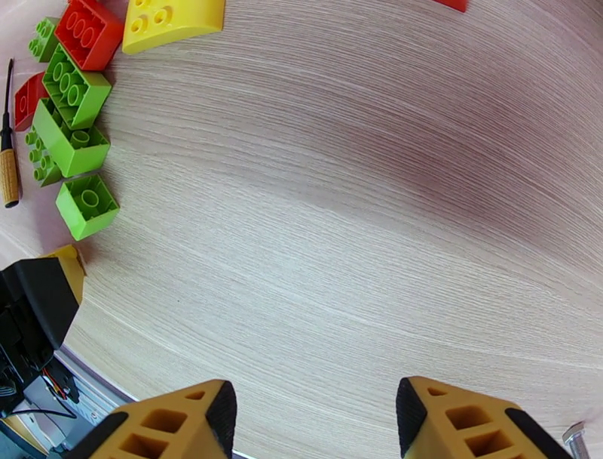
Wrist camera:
Input: Is a rightward sweep from the image centre the one that risks meeting the green lego located at x=87, y=206?
Output: no
Input: Reading the picture as a north-up map, is the green lego located at x=87, y=206 further south than the red lego located at x=89, y=31?
Output: yes
Input: In a y-up frame laid over the photo, is the y component of the offset vector from the green lego located at x=87, y=206 toward the red lego located at x=89, y=31 negative or positive?
Output: positive
